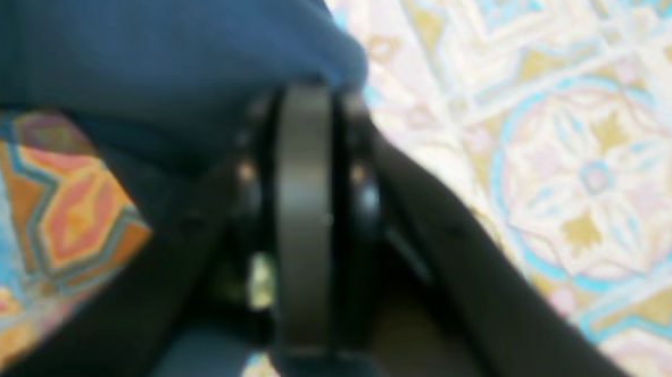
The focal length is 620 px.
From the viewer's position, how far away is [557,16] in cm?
27.0

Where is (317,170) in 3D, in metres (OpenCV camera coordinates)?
(-0.003, -0.003, 0.099)

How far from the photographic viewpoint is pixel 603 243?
0.251 metres

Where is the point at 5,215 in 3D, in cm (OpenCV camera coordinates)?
(-12.9, 1.0, 23.7)

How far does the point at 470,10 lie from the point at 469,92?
38 millimetres

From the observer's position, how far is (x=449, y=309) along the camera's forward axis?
0.235ft

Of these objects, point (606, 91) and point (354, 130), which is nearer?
point (354, 130)

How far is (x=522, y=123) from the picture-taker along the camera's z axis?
260mm

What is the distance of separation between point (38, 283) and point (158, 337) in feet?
0.635

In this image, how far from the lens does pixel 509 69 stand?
26.4 cm

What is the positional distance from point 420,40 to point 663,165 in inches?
4.42

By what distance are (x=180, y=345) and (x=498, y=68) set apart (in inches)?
8.81

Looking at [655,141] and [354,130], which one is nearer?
[354,130]

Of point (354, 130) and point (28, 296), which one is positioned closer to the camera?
point (354, 130)

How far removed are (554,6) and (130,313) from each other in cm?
25.2

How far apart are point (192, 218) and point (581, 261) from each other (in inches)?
7.90

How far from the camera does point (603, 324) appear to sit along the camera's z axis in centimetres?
24.5

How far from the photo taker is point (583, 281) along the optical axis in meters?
0.248

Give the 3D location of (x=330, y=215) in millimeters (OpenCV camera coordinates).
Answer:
(-1, 4, 98)

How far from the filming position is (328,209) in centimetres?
9.7

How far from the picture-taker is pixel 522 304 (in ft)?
0.236
